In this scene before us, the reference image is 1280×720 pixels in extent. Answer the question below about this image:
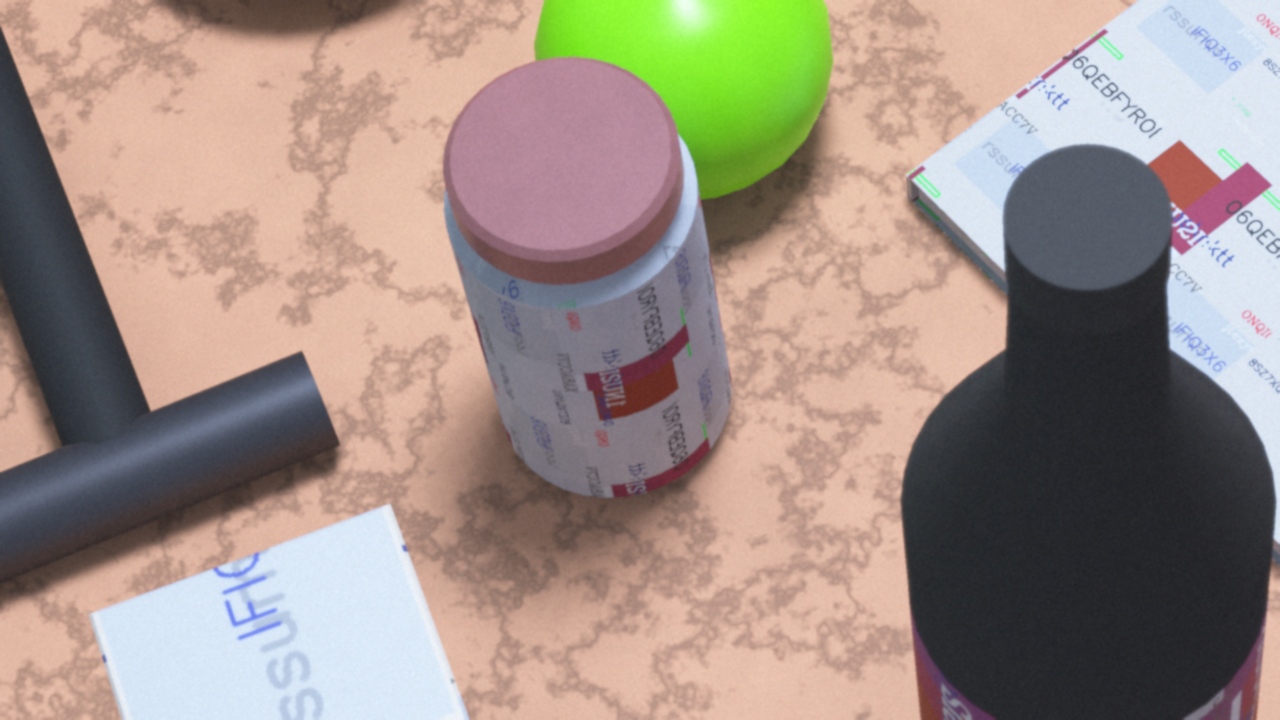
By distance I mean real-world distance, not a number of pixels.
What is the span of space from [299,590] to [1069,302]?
0.173m

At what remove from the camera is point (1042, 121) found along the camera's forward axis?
3.383 ft

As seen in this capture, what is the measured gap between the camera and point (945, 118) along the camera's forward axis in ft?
3.442

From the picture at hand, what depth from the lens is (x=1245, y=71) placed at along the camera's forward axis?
1.032 meters

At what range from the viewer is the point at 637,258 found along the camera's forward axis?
35.64 inches

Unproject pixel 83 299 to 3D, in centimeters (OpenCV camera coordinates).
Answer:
(-14.7, -1.6, 102.2)

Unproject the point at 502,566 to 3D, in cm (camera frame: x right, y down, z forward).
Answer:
(-3.6, 5.3, 99.9)

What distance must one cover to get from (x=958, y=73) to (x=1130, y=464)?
33.5 centimetres

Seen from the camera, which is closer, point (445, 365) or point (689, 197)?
point (689, 197)

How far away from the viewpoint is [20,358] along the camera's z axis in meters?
1.043

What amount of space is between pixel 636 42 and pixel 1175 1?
0.157 m

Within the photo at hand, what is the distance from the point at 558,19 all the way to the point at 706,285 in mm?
97

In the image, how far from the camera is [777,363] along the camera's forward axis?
1.019m

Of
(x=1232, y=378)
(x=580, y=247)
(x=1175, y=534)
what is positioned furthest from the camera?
(x=1232, y=378)

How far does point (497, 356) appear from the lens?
952 millimetres

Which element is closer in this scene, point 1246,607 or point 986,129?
point 1246,607

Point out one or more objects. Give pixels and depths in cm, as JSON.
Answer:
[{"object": "bottle", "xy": [1088, 484], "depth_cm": 73.7}]

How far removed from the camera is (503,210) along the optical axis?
90.1 cm
